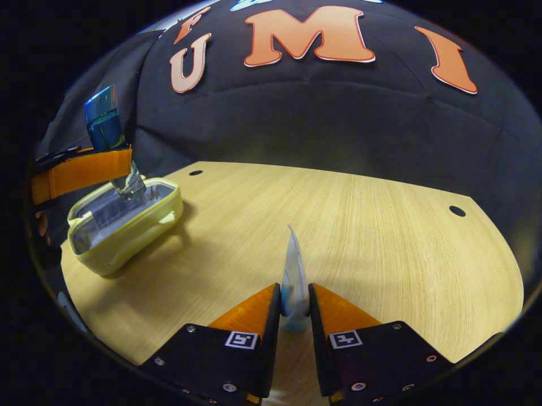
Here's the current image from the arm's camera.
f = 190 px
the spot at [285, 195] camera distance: 42 cm
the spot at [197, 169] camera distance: 66 cm
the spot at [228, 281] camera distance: 22 cm
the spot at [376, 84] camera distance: 29 cm
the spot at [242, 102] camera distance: 47 cm
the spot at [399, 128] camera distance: 34 cm
